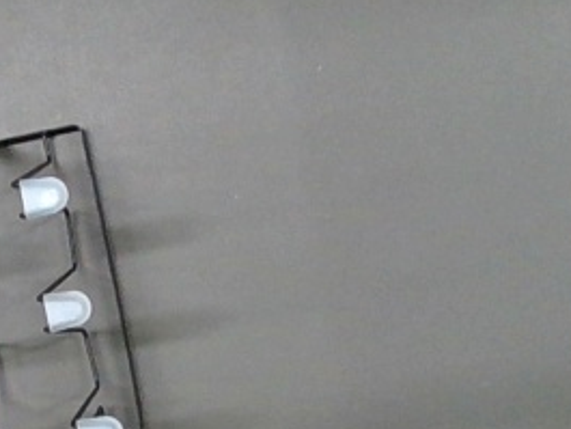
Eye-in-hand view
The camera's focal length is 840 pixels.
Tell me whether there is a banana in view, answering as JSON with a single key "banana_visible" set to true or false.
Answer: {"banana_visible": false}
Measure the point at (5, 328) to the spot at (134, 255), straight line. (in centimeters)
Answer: Around 11.0 cm
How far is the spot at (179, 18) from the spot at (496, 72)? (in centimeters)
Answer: Around 22.6 cm
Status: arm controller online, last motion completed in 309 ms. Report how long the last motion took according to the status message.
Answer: The last motion took 309 ms.
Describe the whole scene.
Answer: A black wire frame with white, rounded pieces attached to it sits at the left edge of the view, partly cut off. The rest of the picture is a plain grey surface, with soft shadows falling to the right of the frame.
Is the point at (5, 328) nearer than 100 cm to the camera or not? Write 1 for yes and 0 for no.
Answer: 1
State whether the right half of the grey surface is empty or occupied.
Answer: Empty
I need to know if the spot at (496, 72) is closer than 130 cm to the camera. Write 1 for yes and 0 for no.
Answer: 1
